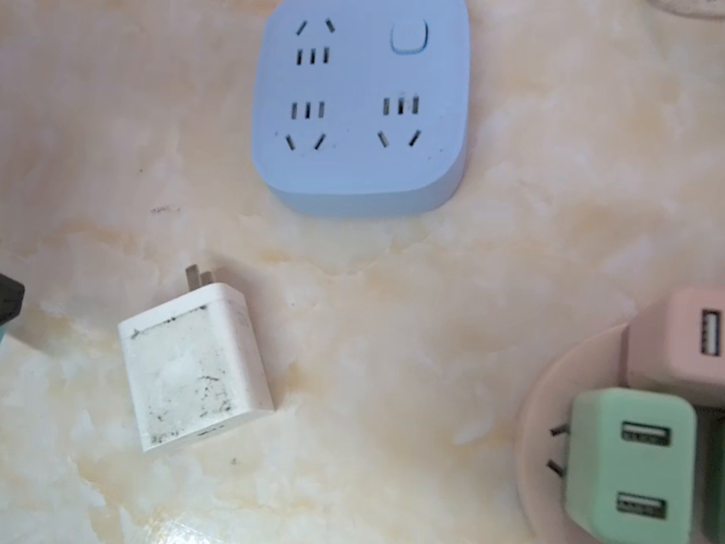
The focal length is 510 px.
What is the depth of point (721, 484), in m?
0.162
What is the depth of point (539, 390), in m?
0.192
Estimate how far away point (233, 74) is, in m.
0.277
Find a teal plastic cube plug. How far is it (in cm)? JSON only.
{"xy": [631, 433], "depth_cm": 14.6}
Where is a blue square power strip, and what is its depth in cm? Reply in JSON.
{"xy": [362, 82], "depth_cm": 22.6}
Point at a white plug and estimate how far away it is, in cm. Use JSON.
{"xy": [190, 348], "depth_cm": 22.0}
